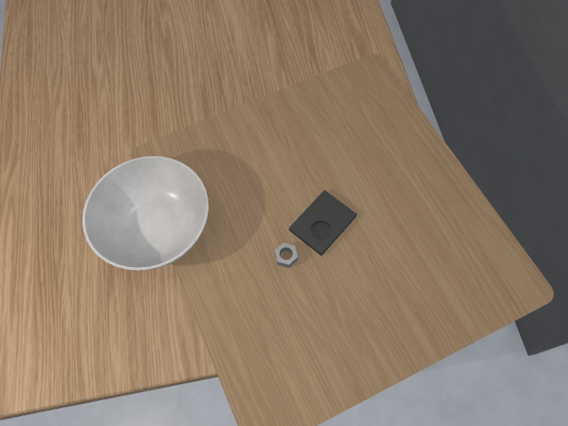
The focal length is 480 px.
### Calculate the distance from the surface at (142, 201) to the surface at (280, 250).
19.4cm

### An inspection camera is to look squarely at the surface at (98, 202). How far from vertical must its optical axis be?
66 degrees

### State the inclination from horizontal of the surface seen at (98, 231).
62 degrees

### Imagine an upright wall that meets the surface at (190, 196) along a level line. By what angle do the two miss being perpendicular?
50 degrees

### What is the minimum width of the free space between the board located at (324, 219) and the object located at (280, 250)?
1.5cm

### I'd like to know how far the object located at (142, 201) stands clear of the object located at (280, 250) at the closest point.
9.0cm

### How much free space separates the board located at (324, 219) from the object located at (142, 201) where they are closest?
10.4cm

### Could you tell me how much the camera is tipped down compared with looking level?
65 degrees

